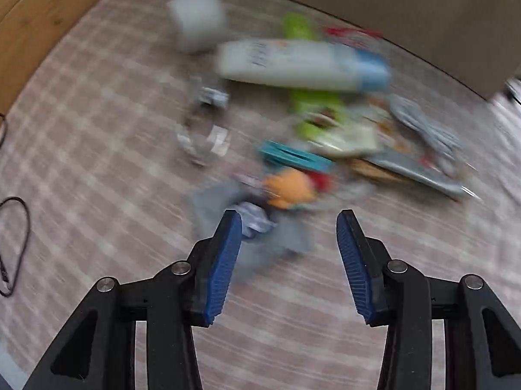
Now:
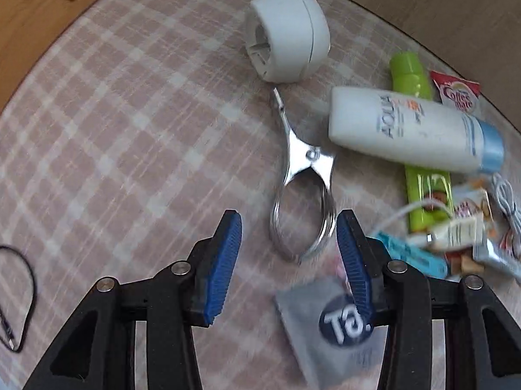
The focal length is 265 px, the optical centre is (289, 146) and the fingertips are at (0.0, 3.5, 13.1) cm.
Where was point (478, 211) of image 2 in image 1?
[372, 124]
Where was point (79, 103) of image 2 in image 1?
[66, 90]
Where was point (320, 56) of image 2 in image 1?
[214, 27]
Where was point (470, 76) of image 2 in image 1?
[369, 27]
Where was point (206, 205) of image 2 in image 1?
[148, 137]
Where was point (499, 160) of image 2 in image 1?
[382, 77]
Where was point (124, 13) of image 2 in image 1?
[95, 27]
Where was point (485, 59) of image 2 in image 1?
[375, 8]
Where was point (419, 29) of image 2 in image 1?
out of view
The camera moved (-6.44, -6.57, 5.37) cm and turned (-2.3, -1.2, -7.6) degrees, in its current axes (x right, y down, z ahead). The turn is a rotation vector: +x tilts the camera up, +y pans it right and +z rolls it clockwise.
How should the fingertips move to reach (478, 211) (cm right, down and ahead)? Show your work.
Match in image 1: (372, 124)
Lens distortion: too large to triangulate
Depth by eye ≈ 15.5 cm
Right of the camera ≈ 13.9 cm
Down from the camera ≈ 4.8 cm
From the fingertips = (right, down, depth) - fingertips = (13.9, 4.8, 15.5) - (0.0, 3.5, 13.1) = (13.9, 1.3, 2.4) cm
If I closed now, would that point be between the fingertips? no
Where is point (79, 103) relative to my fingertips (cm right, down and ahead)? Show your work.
Match in image 1: (66, 90)
Lens distortion: too large to triangulate
Depth by eye ≈ 14.9 cm
Right of the camera ≈ -15.6 cm
Down from the camera ≈ -3.2 cm
From the fingertips = (right, down, depth) - fingertips = (-15.6, -3.2, 14.9) - (0.0, 3.5, 13.1) = (-15.6, -6.7, 1.8) cm
If I closed now, would that point be between the fingertips? no
